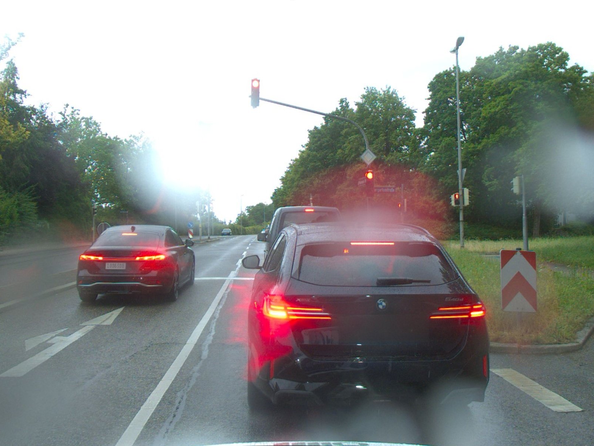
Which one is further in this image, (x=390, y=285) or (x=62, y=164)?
(x=62, y=164)

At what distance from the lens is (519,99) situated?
47963 mm

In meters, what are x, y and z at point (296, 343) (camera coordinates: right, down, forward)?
(-0.01, 0.79, 4.12)

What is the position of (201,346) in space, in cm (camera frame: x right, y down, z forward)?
(-119, 147, 748)

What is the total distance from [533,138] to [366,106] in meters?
42.3

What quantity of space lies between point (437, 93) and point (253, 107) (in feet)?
118

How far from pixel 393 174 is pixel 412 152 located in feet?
16.4

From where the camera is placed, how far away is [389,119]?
5886cm

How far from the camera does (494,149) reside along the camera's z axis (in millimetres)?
48054

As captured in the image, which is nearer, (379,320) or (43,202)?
(379,320)

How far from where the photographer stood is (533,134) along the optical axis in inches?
775

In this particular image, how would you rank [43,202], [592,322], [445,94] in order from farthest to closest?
[445,94] > [43,202] > [592,322]

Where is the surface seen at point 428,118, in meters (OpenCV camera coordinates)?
(11.56, -8.72, 52.65)

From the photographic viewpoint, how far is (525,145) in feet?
65.0

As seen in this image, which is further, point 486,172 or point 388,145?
point 388,145

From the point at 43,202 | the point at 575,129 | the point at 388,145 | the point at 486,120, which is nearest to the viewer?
the point at 575,129

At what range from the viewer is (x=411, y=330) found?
4149 mm

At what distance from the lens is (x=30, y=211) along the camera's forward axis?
119 ft

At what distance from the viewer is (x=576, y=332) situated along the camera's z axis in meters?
7.70

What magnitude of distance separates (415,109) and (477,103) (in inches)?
498

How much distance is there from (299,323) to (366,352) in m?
0.50

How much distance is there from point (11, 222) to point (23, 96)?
8013 mm

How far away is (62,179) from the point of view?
43.7 meters
